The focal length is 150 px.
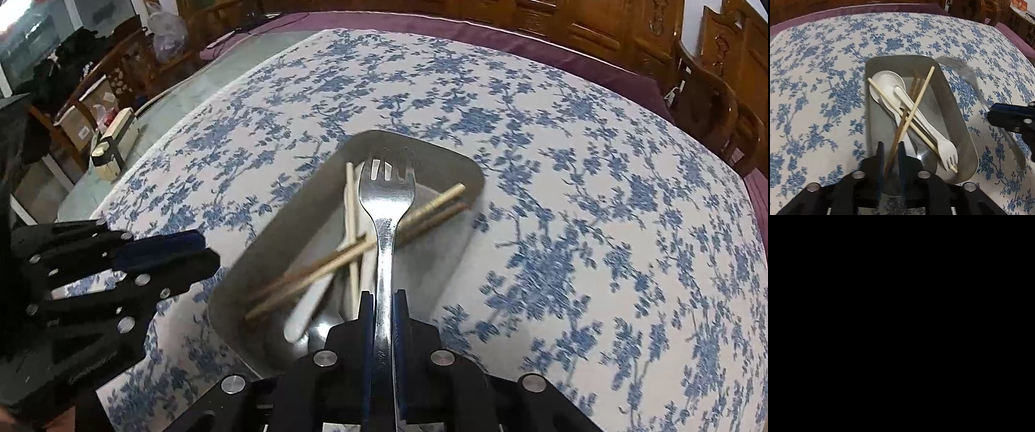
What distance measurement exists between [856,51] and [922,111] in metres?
0.221

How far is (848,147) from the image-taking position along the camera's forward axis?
19.6cm

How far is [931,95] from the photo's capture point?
0.266 metres

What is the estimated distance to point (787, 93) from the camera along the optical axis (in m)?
0.241

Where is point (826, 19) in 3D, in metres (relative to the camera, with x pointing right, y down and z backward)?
(-0.304, -0.364, -0.469)

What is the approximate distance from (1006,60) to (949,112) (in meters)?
0.378

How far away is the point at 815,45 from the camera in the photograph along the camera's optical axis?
1.137ft

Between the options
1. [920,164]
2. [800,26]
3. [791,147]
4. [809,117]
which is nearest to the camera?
[920,164]

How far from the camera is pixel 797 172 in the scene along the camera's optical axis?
0.162 metres

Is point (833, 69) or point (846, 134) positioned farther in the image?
point (833, 69)

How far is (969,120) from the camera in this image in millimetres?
245

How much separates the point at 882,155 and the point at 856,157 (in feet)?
0.337

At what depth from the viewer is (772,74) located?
270 millimetres

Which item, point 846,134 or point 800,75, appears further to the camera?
point 800,75

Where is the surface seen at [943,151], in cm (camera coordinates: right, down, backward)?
(5.4, 5.6, -18.0)

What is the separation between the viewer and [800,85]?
0.838 feet

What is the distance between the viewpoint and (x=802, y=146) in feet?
0.608

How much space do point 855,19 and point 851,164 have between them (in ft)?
1.661

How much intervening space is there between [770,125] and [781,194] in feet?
0.440

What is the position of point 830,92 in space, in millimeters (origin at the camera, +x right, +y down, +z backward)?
(-132, -28, -251)

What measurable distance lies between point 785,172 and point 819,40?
1.223 feet

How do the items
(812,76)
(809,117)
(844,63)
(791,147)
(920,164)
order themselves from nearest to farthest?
(920,164), (791,147), (809,117), (812,76), (844,63)

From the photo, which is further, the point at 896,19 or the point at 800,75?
the point at 896,19
